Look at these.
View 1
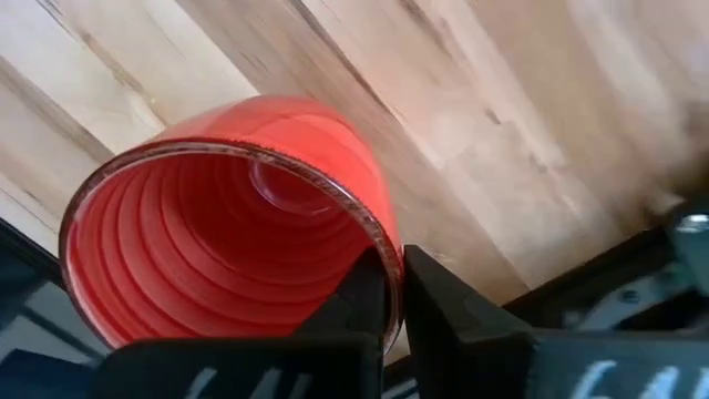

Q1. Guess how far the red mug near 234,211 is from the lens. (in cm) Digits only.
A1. 15.0

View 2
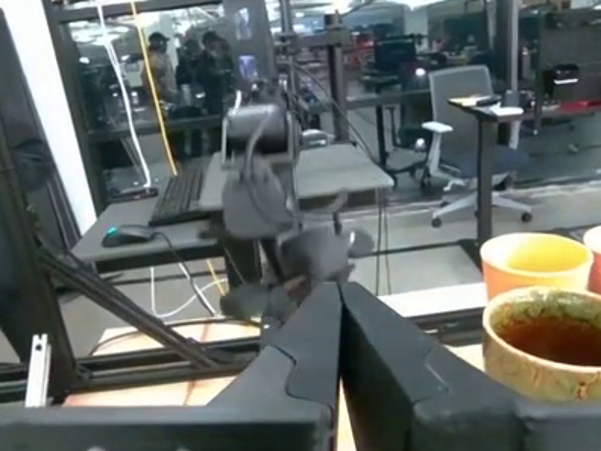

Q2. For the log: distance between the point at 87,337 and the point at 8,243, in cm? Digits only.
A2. 35.3

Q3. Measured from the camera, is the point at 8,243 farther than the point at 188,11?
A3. nope

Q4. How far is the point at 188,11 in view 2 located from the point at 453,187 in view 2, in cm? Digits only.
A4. 224.5

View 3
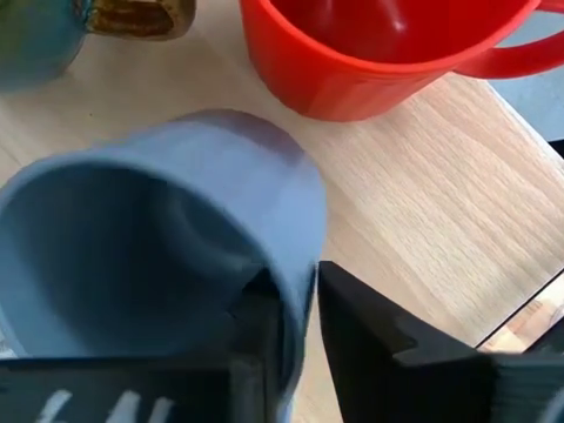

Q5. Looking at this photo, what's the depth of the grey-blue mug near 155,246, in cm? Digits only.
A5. 15.3

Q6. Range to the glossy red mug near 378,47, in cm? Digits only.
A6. 18.1

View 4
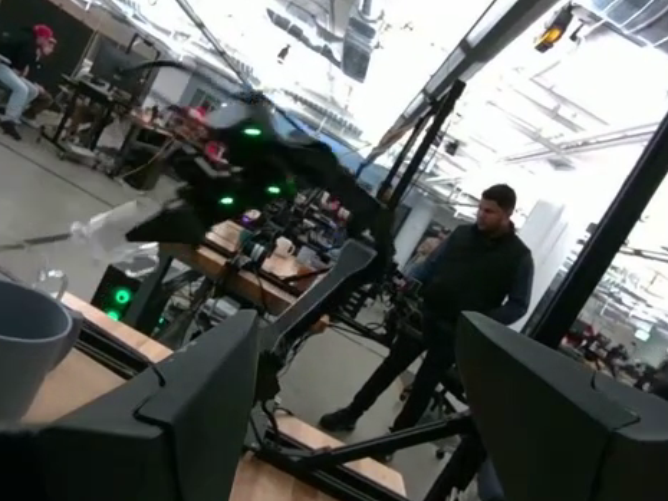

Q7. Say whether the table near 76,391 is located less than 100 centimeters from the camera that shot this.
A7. yep

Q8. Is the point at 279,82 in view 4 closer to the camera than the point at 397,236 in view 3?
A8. nope

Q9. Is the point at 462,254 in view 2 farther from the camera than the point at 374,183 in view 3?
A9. yep

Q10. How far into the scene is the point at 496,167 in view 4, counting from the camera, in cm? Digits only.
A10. 480.7

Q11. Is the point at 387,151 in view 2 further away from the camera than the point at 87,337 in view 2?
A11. yep

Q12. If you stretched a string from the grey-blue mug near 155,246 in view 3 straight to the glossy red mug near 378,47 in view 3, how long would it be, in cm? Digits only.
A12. 13.6

